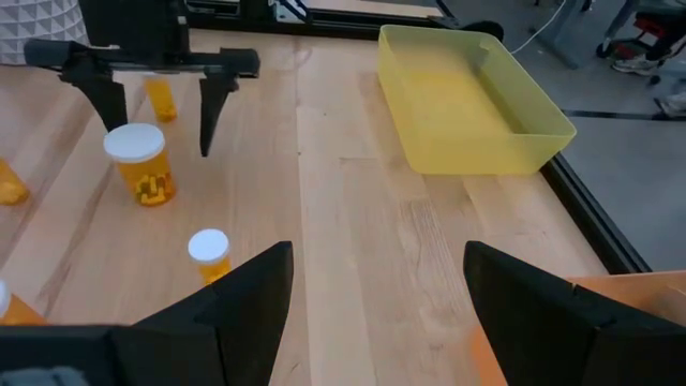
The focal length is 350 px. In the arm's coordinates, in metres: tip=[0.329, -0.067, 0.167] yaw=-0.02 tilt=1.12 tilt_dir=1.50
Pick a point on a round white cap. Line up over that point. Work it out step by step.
Round white cap: pixel (134, 143)
Spot straight below the gripper: below the image
Offset right in the image ≈ -0.174 m
Offset up in the image ≈ 0.165 m
Image right, in the arm's axes = (cos(yaw), sin(yaw)) = (cos(-0.02), sin(-0.02)) = (1.000, -0.020)
Image up, in the arm's axes = (-sin(yaw), cos(yaw)) = (0.020, 1.000)
Move = offset right × image right + offset up × image up = -0.174 × (1.000, -0.020) + 0.165 × (0.020, 1.000) = (-0.171, 0.168) m
Goal = tip + move = (0.329, -0.067) + (-0.171, 0.168) = (0.158, 0.101) m
Distance to move = √((-0.171)² + 0.168²) = 0.240 m
Already lined up (within 0.02 m)? 0.240 ≥ 0.02, so no
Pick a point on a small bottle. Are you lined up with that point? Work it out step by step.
Small bottle: pixel (208, 245)
Spot straight below the gripper: below the image
Offset right in the image ≈ -0.092 m
Offset up in the image ≈ 0.076 m
Image right, in the arm's axes = (cos(yaw), sin(yaw)) = (cos(-0.02), sin(-0.02)) = (1.000, -0.020)
Image up, in the arm's axes = (-sin(yaw), cos(yaw)) = (0.020, 1.000)
Move = offset right × image right + offset up × image up = -0.092 × (1.000, -0.020) + 0.076 × (0.020, 1.000) = (-0.090, 0.078) m
Goal = tip + move = (0.329, -0.067) + (-0.090, 0.078) = (0.239, 0.011) m
Distance to move = √((-0.090)² + 0.078²) = 0.119 m
Lined up (within 0.02 m)? 0.119 ≥ 0.02, so no
